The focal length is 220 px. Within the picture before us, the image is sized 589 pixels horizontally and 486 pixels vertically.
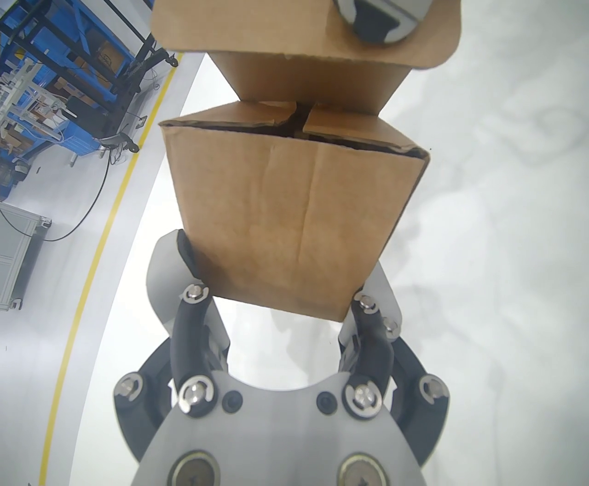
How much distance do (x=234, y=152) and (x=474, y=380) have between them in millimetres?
199

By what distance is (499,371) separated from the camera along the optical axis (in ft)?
0.436

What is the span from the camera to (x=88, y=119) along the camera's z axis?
1.654 meters

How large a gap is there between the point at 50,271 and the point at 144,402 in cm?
266.5

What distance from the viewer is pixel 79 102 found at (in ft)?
5.232

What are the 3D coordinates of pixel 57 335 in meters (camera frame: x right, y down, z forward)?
(-1.609, 0.631, 1.463)

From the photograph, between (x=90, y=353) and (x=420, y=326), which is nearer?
(x=420, y=326)

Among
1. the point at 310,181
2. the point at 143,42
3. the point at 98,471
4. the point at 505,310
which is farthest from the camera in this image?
the point at 143,42

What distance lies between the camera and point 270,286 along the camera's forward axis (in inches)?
4.24

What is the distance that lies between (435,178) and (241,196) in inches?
7.36

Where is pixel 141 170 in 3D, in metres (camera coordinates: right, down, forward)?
(-1.056, -0.585, 1.628)

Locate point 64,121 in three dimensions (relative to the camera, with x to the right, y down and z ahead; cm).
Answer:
(-225.2, -130.5, 209.2)

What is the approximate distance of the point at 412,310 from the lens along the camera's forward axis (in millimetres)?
164

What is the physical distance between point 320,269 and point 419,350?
121 mm

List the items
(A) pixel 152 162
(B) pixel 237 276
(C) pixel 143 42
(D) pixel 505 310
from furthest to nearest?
(C) pixel 143 42 → (A) pixel 152 162 → (D) pixel 505 310 → (B) pixel 237 276

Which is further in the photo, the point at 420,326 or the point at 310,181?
the point at 420,326

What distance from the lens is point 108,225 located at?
62.49 inches

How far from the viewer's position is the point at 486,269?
15.3cm

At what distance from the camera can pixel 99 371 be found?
27.0cm

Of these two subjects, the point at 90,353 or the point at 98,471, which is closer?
the point at 98,471

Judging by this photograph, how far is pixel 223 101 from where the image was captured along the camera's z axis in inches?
13.59

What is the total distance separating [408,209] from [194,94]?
1.369 ft

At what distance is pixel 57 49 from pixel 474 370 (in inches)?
119.26
